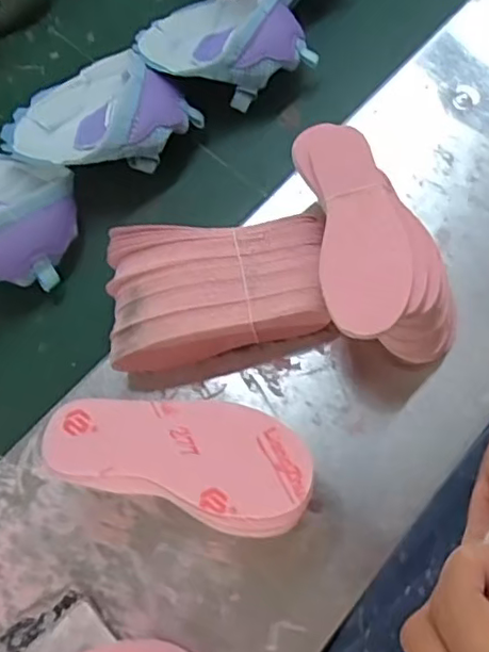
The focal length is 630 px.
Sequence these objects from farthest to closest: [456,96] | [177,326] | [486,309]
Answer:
[456,96], [486,309], [177,326]

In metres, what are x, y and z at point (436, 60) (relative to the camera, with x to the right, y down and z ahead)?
(0.170, -0.236, 0.521)

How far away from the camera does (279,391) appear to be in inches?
17.99

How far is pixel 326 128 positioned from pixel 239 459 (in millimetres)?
228

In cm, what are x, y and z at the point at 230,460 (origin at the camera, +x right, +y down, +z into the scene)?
(-0.6, 7.4, 36.8)

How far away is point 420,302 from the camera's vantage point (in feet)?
1.28

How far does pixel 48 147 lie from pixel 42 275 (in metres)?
0.11

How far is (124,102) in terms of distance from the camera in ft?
1.62

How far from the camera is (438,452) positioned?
0.44 m

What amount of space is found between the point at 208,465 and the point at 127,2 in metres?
0.46

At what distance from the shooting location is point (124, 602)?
43.4 cm

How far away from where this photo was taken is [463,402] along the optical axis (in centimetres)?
44.6

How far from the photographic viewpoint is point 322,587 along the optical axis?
0.42 metres

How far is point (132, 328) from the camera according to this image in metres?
0.43

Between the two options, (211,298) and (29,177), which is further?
(29,177)

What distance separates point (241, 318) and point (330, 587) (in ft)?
0.60

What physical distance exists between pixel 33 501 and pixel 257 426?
17.8 cm

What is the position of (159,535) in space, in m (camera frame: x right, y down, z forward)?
(-0.053, 0.136, 0.443)

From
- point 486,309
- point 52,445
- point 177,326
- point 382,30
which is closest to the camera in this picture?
point 52,445

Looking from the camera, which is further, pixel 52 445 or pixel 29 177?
pixel 29 177

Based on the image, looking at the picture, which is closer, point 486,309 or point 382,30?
point 486,309

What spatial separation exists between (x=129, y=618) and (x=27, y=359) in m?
0.20

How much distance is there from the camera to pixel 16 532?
45.5 cm
